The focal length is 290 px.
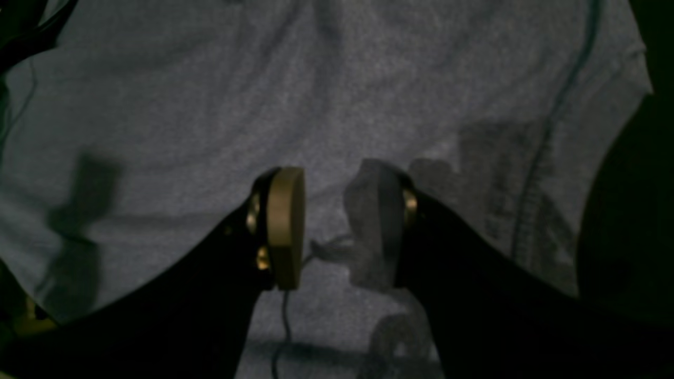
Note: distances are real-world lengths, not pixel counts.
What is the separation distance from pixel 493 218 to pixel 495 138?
0.156ft

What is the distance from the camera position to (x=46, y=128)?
28.4 centimetres

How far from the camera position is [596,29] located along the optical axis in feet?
0.525

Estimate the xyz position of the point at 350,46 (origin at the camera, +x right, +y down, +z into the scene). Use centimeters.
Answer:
(0.9, -10.0, 20.0)

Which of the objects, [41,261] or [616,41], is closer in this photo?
[616,41]

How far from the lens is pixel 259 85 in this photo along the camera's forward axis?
8.68 inches

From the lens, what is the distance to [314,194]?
0.199m

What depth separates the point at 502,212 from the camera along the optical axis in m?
0.166

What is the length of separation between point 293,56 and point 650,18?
0.701 feet

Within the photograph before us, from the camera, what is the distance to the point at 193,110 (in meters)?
0.237

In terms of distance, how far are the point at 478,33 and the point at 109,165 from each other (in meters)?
0.311

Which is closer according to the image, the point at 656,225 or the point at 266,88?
the point at 656,225

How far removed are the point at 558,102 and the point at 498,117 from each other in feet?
0.104

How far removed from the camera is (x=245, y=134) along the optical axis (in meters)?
0.220

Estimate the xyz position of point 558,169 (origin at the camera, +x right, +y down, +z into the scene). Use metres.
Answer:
(0.124, -0.011, 0.162)

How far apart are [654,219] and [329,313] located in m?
0.188

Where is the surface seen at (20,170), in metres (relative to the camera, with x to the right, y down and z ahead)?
(-0.324, -0.020, 0.289)

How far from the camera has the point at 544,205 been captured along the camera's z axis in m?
0.162

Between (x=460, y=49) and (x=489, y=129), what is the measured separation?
0.176ft

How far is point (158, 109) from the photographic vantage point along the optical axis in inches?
9.77
